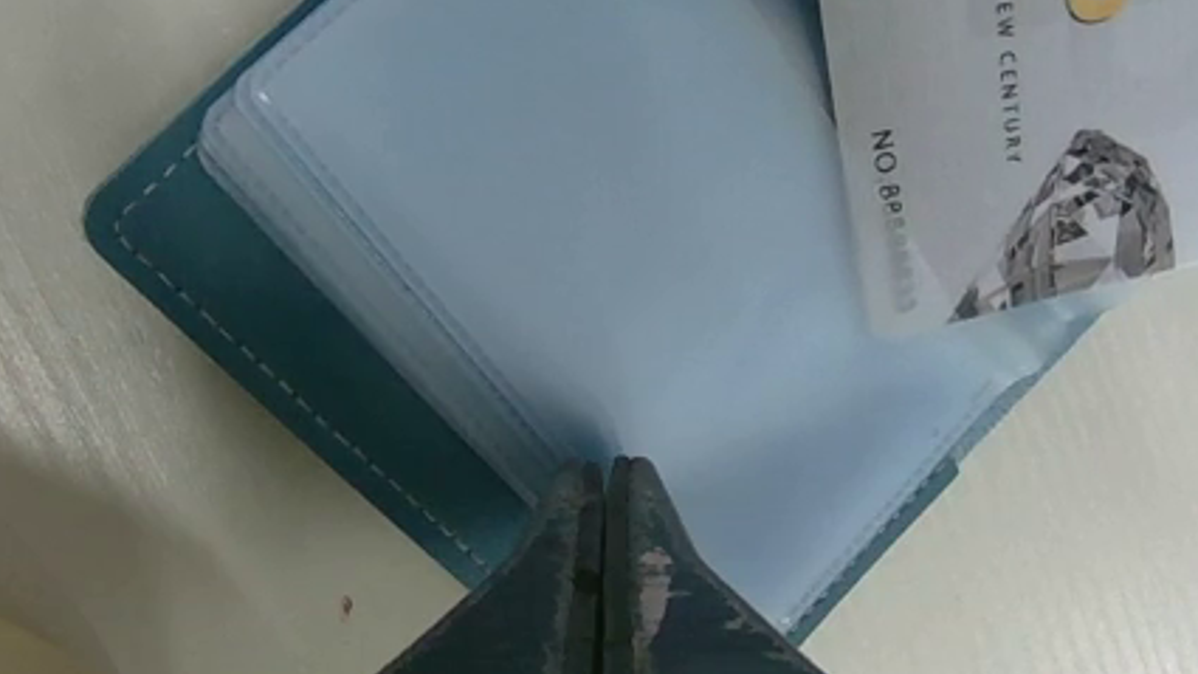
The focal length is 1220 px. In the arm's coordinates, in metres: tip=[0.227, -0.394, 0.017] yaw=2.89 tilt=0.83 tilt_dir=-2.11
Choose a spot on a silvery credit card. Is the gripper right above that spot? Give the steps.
Silvery credit card: at (1030, 80)
Where the gripper would land: (587, 474)
Error right in the picture ≈ 0.049 m
Error up in the picture ≈ 0.049 m
Picture right, in the arm's axes = (cos(yaw), sin(yaw)) = (cos(2.89), sin(2.89)) = (-0.969, 0.249)
Picture up, in the arm's axes = (-sin(yaw), cos(yaw)) = (-0.249, -0.969)
Move = error right * picture right + error up * picture up = 0.049 * (-0.969, 0.249) + 0.049 * (-0.249, -0.969) = (-0.060, -0.035) m
Target = tip + move = (0.227, -0.394) + (-0.060, -0.035) = (0.167, -0.429) m
Distance to move = sqrt((-0.060)^2 + (-0.035)^2) = 0.069 m
Lined up (within 0.02 m)? 0.069 >= 0.02, so no
